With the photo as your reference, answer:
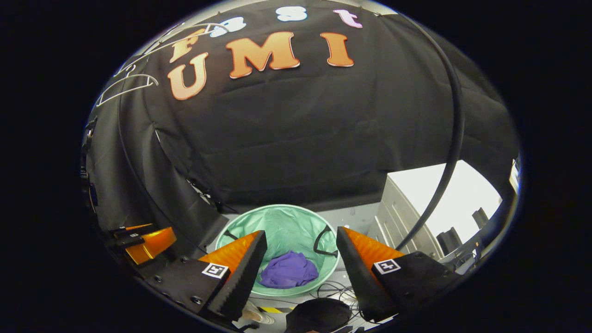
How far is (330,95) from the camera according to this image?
2.305 ft

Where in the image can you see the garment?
(289, 269)

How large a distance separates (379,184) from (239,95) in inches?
47.47

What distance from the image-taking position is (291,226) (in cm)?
63.7

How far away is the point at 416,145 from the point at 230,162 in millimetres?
1358

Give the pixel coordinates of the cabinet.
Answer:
[397,217]

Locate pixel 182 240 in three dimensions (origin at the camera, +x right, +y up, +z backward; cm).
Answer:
(-87.9, -61.8, -75.5)

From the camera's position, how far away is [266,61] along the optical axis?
1.820 ft

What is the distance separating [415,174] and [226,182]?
113.1cm

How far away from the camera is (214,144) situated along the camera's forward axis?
0.818 metres

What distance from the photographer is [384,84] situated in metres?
0.631

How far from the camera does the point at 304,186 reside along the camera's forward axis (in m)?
1.066

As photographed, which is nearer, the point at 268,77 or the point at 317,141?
the point at 268,77

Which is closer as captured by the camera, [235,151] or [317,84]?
[317,84]

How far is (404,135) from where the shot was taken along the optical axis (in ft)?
2.631

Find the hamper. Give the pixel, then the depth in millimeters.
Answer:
(282,222), 632 millimeters

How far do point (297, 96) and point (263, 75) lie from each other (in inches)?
9.11

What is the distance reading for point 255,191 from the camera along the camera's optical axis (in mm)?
1088

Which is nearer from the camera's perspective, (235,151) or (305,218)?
(305,218)

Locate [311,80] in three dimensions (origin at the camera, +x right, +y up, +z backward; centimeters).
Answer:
(7.8, 54.2, -65.1)
